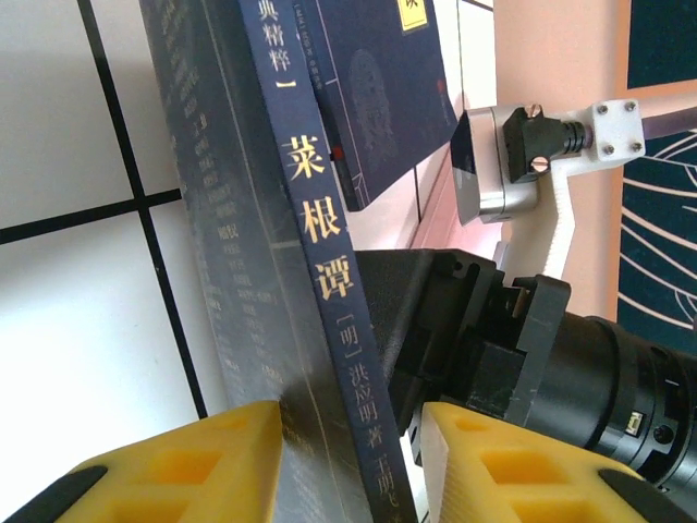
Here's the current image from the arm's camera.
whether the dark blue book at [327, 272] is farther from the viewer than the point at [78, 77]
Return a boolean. False
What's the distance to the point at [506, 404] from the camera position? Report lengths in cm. ~12.2cm
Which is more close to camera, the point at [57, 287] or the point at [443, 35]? The point at [57, 287]
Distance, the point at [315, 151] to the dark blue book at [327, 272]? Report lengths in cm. ~1.8cm
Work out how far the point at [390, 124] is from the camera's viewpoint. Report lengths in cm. ~25.5cm
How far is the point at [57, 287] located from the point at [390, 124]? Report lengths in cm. ~19.3cm
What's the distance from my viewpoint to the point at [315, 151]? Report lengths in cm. ~6.5cm
